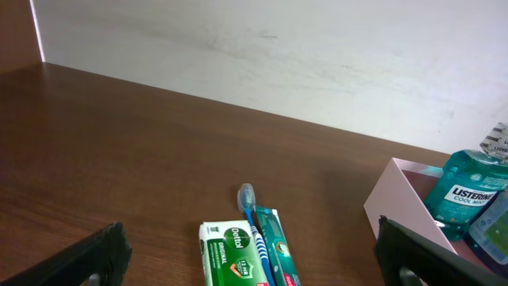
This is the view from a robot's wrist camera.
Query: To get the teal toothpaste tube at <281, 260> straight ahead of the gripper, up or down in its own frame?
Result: down
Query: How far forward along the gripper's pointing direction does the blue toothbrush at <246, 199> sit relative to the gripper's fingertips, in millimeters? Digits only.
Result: 194
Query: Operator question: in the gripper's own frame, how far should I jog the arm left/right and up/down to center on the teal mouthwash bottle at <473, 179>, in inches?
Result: 10.2 to the right, 3.8 down
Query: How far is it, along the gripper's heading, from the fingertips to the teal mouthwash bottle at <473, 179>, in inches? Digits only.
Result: 7.2
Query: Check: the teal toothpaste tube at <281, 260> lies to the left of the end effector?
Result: Nope.
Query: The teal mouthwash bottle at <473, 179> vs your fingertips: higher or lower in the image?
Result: Higher.
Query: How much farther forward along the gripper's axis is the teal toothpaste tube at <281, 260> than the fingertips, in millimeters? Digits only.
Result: 113
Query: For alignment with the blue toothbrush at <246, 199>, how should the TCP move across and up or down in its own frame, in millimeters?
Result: 10 to the left, 136 down
